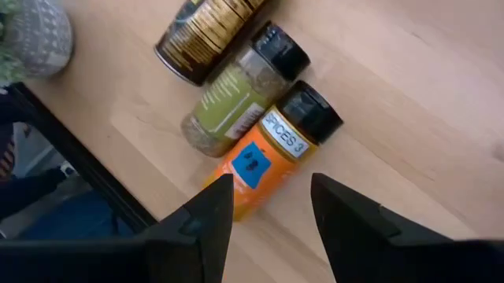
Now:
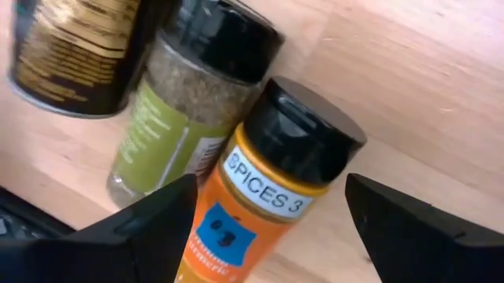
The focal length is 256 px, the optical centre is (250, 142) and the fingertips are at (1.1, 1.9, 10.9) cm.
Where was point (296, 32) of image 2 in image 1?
[315, 63]
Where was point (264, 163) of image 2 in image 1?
[288, 118]
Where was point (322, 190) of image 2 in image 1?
[315, 145]
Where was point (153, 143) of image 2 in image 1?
[226, 98]
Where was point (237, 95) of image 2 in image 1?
[279, 85]
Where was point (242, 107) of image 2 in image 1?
[279, 92]
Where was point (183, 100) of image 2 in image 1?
[252, 78]
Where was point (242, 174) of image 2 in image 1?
[273, 123]
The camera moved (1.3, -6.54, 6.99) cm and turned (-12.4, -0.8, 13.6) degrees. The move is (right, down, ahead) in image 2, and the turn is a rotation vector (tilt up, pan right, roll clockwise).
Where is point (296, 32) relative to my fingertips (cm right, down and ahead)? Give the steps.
Same point in image 1: (315, 63)
Lens distortion: small
With the camera's turn undone = (315, 63) rotated by (12.4, 0.8, -13.6) degrees = (296, -19)
Parallax in y = -19 - 32 = -51 px
Pixels from centre = -19 - 142 = -161 px
Depth = (focal length · move down - pixels from centre · move ahead) / parallax = (256 · (-6.54) - (-161) · 6.99) / (-51) = (-1674.24 - (-1125.39)) / (-51) = -548.85 / (-51) = 10.8 cm
Right of the camera = (x - centre x) · depth / focal length = (296 - 250) · 10.8 / 256 = 1.9 cm
Down from the camera = (y - centre y) · depth / focal length = (32 - 142) · 10.8 / 256 = -4.6 cm
From the fingertips = (right, down, depth) - fingertips = (1.9, -4.6, 10.8) - (1.1, 1.9, 10.9) = (0.8, -6.5, -0.1) cm
Would the fingertips close on that exact spot? no
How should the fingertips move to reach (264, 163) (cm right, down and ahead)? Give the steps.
Same point in image 1: (288, 118)
Lens distortion: small
With the camera's turn undone = (288, 118) rotated by (12.4, 0.8, -13.6) degrees = (280, 51)
Parallax in y = 51 - 163 = -112 px
Pixels from centre = 51 - 142 = -91 px
Depth = (focal length · move down - pixels from centre · move ahead) / parallax = (256 · (-6.54) - (-91) · 6.99) / (-112) = (-1674.24 - (-636.09)) / (-112) = -1038.15 / (-112) = 9.3 cm
Right of the camera = (x - centre x) · depth / focal length = (264 - 250) · 9.3 / 256 = 0.5 cm
Down from the camera = (y - centre y) · depth / focal length = (163 - 142) · 9.3 / 256 = 0.8 cm
From the fingertips = (right, down, depth) - fingertips = (0.5, 0.8, 9.3) - (1.1, 1.9, 10.9) = (-0.6, -1.1, -1.6) cm
Would the fingertips close on that exact spot? maybe
